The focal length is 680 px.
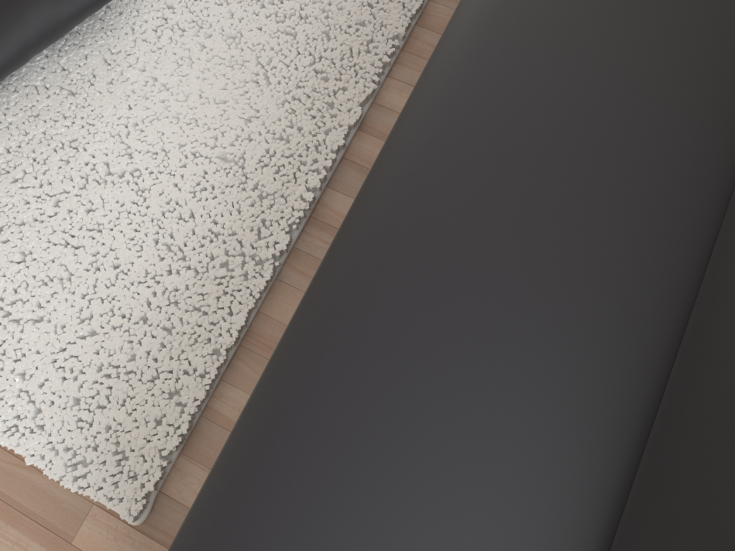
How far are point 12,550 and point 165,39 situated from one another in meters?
1.24

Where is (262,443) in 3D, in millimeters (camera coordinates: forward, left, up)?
(1079, 158, -251)

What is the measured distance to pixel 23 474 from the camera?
1.57m

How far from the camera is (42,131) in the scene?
5.65ft

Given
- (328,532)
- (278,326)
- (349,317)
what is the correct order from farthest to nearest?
(278,326) → (349,317) → (328,532)

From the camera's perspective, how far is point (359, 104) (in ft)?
5.51

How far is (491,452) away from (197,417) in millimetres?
759

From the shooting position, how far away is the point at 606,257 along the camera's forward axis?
110 cm

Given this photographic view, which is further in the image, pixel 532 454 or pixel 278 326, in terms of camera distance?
pixel 278 326

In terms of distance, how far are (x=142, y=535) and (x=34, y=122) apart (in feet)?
3.37

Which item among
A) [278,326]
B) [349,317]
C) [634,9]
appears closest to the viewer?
[349,317]

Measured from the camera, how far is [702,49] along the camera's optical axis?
1.17 metres

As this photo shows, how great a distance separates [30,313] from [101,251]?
0.21 metres

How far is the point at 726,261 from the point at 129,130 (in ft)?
4.52

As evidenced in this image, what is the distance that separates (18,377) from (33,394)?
5 centimetres

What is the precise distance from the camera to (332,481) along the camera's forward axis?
1.06 m

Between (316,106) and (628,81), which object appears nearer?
(628,81)

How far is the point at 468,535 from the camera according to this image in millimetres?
1025

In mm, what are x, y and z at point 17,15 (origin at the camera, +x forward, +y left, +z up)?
(1640, 872, 646)

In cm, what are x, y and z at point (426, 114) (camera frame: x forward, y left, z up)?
(119, -10, 29)

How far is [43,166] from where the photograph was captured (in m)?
1.70

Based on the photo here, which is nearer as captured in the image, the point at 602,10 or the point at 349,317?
the point at 349,317

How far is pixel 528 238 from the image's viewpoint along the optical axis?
1114 millimetres
